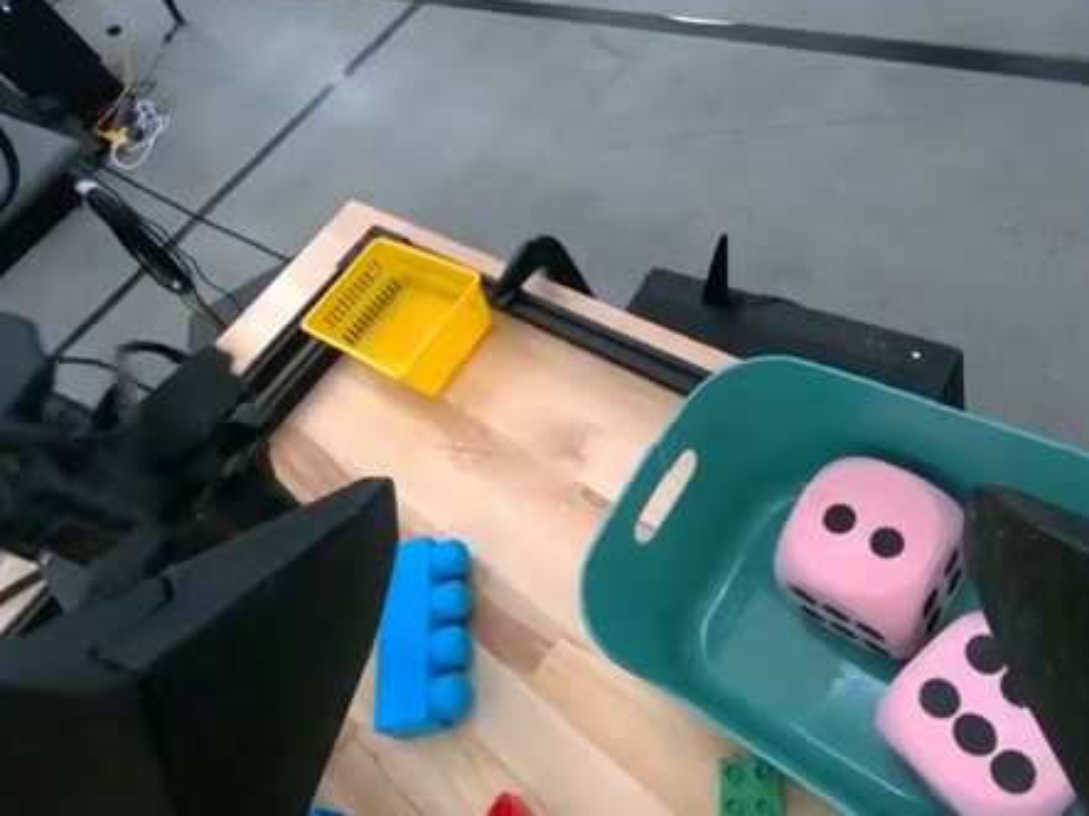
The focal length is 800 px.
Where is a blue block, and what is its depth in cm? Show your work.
Pixel: (426, 642)
Edges: (424, 539), (424, 733)
Span in pixels = 733 - 539 = 194 px
Real span ~ 13.0 cm
Depth = focal length * real span / span in pixels = 800 * 13.0 / 194 = 53.6 cm
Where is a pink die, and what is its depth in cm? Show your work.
Pixel: (868, 571)
Edges: (791, 512), (952, 592)
Span in pixels = sqrt((952 - 791)**2 + (592 - 512)**2) = 180 px
Real span ~ 8.9 cm
Depth = focal length * real span / span in pixels = 800 * 8.9 / 180 = 39.6 cm
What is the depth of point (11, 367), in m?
0.343
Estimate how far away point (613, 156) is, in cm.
222.1
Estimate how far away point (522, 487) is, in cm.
60.6
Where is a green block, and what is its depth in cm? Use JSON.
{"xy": [748, 780], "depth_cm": 42.7}
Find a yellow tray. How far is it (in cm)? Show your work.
Pixel: (399, 313)
Edges: (372, 368), (433, 255)
Span in pixels = sqrt((433 - 372)**2 + (368 - 255)**2) = 128 px
Real span ~ 12.0 cm
Depth = focal length * real span / span in pixels = 800 * 12.0 / 128 = 75.0 cm
